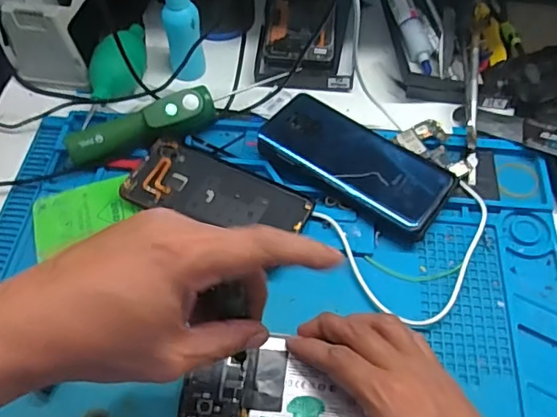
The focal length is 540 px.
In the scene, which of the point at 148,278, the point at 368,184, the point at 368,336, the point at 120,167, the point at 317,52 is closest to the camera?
the point at 148,278

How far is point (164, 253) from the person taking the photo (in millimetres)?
256

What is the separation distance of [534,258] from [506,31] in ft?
0.874

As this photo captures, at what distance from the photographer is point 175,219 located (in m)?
0.273

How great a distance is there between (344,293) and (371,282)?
0.95 inches

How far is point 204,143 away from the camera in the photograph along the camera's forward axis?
1.710ft

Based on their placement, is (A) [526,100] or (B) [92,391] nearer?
(B) [92,391]

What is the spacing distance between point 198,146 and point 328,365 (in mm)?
255

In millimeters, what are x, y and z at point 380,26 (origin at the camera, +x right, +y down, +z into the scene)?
(113, -201, 608)

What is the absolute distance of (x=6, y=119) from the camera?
54.2cm

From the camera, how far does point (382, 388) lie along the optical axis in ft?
1.044

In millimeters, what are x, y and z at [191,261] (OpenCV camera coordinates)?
(-42, 26, 257)

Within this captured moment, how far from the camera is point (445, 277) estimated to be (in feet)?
1.428

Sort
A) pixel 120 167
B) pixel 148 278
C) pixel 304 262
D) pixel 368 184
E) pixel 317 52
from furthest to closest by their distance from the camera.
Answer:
pixel 317 52, pixel 120 167, pixel 368 184, pixel 304 262, pixel 148 278

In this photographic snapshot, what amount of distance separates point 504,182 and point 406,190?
0.108 meters

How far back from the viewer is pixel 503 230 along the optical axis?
46.2cm

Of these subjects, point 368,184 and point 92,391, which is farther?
point 368,184

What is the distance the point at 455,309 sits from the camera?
419 mm

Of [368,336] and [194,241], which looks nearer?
[194,241]

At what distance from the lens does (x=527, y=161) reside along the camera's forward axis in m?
0.499

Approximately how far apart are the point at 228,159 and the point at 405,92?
203mm

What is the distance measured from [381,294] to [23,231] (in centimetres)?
30.6

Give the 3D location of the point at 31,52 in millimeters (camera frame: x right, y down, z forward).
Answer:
(-248, -156, 545)
